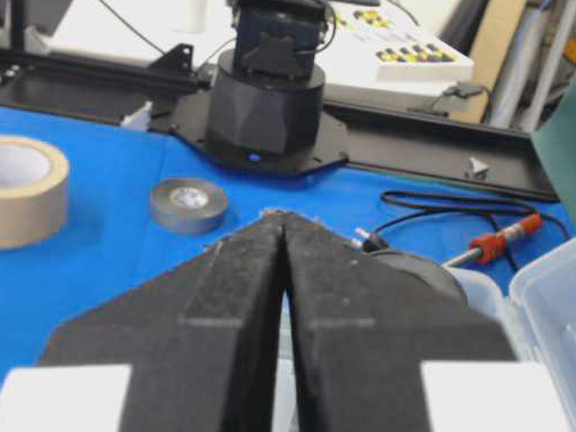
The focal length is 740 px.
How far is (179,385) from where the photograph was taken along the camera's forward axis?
0.259ft

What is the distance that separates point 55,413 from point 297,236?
64 mm

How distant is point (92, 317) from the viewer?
9.3 cm

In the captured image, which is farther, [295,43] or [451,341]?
[295,43]

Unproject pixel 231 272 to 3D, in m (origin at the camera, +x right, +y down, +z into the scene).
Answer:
(-0.009, 0.009, 0.112)

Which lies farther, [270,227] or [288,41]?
[288,41]

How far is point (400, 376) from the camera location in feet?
0.26

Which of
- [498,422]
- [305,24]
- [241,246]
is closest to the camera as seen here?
[498,422]

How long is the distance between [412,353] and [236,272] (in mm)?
38

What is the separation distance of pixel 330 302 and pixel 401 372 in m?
0.02

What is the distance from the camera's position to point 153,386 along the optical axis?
0.258 ft

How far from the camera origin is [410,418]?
0.254 feet

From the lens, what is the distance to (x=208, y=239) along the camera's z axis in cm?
66.9

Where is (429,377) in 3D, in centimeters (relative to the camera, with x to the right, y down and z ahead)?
(1.5, 1.7, 7.9)

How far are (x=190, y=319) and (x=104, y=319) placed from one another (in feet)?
0.04

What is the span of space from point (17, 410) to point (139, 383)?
0.042 feet

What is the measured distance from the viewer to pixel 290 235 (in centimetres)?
13.5

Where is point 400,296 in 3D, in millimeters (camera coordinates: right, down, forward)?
(15, 11, 100)

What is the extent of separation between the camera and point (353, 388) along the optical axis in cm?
8.0

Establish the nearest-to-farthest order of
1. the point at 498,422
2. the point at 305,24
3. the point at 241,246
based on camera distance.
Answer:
the point at 498,422
the point at 241,246
the point at 305,24

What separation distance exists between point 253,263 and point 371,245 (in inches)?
21.68

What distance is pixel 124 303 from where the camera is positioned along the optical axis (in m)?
0.10

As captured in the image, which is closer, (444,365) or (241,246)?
(444,365)
